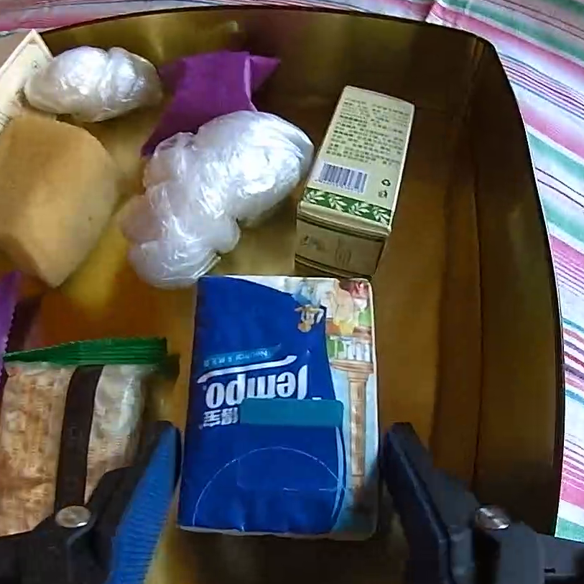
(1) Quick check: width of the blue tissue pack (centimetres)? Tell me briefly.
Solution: I'd put it at 4.9 centimeters.
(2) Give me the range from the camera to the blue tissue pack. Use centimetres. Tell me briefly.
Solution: Depth: 10.8 centimeters.
